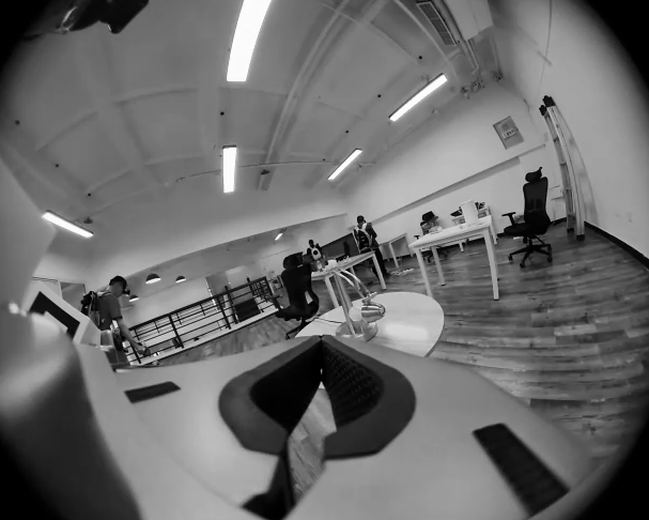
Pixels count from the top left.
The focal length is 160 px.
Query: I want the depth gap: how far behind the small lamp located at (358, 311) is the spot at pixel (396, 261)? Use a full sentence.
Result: Depth-wise, the spot at pixel (396, 261) exceeds the small lamp located at (358, 311) by 3.54 m.
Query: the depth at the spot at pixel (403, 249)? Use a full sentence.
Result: The camera sees the spot at pixel (403, 249) at a depth of 4.64 m.
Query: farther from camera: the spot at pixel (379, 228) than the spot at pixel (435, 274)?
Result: yes
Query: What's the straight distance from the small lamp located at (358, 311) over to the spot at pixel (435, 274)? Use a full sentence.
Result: The 3D distance between the small lamp located at (358, 311) and the spot at pixel (435, 274) comes to 2.75 m.
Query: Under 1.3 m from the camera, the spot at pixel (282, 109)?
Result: no
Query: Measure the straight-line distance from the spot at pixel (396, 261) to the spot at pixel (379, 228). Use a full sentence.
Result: The distance separating the spot at pixel (396, 261) and the spot at pixel (379, 228) is roughly 1.57 m.
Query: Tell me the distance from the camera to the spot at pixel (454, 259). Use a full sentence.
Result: Looking through the camera, the spot at pixel (454, 259) is about 2.73 m away.
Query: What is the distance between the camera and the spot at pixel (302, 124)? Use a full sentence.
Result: The distance between the lens and the spot at pixel (302, 124) is 2.60 m.
